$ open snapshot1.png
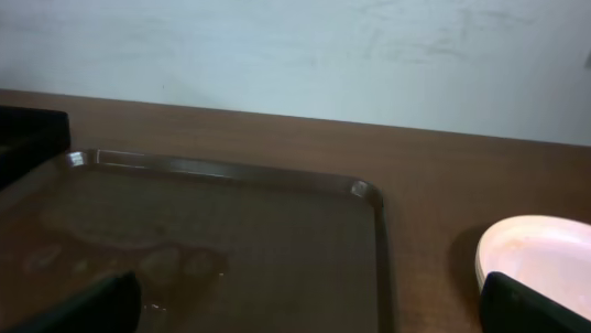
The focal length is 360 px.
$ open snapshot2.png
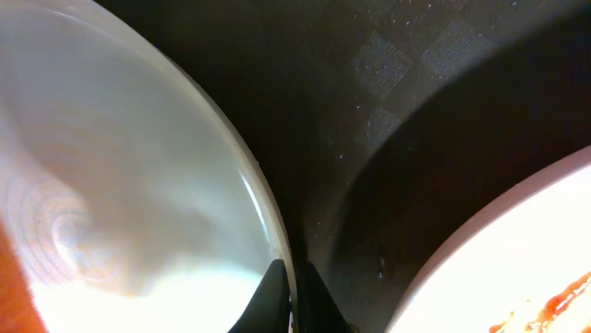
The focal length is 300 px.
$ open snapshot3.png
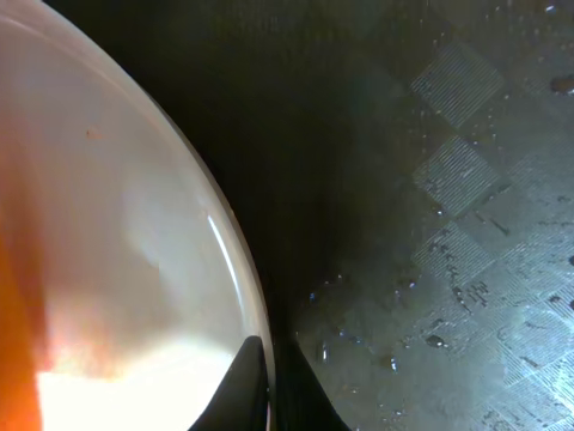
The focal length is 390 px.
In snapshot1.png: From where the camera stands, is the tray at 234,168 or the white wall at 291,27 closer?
tray
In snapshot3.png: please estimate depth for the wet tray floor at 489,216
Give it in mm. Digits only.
81
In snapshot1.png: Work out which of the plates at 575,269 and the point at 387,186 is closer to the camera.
plates at 575,269
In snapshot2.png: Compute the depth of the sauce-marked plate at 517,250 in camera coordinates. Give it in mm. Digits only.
77
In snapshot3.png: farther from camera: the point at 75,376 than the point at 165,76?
Yes
